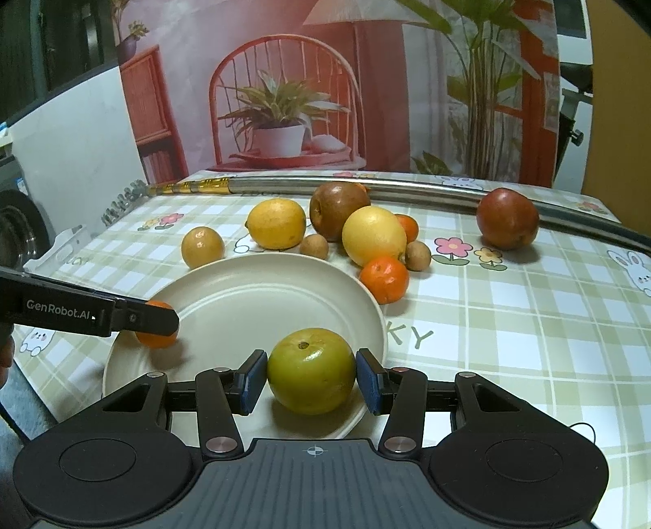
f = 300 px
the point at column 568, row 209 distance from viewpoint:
28.9 cm
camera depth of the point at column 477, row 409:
6.7 cm
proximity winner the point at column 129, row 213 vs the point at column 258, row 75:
the point at column 129, row 213
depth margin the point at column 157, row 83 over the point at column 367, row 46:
14.9 cm
